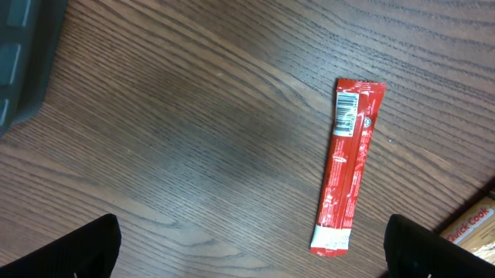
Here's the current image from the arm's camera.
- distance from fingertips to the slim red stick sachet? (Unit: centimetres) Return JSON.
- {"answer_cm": 13.8}
